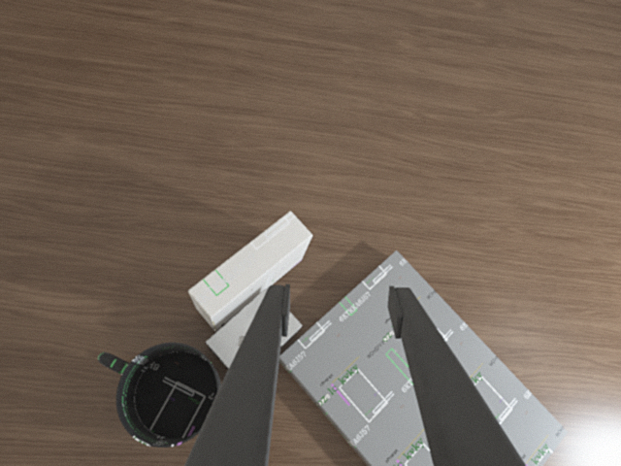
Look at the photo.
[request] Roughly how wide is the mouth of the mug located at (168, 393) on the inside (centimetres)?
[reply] 7.8
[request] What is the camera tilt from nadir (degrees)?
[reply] 21
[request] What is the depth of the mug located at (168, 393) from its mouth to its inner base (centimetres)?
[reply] 6.9
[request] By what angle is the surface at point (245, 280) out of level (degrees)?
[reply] 1
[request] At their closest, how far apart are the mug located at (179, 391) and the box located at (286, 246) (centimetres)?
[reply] 2.6
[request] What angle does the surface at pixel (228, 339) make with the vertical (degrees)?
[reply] 90
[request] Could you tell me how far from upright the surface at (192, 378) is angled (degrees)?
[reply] 90
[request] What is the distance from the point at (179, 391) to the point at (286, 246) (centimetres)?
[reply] 17.4
